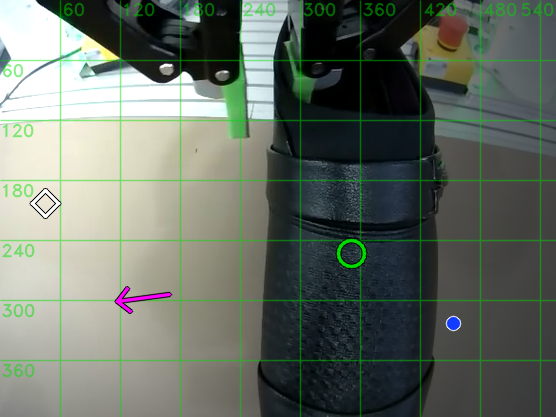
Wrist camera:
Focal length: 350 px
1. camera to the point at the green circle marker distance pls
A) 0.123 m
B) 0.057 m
A
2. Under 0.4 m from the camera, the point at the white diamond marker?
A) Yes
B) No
A
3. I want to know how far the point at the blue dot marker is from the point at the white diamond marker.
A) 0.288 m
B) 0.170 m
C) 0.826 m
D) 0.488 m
A
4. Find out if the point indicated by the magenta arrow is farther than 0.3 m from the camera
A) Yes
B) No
B
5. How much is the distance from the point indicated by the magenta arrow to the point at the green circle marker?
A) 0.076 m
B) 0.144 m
B
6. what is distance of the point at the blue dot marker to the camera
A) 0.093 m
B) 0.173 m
B
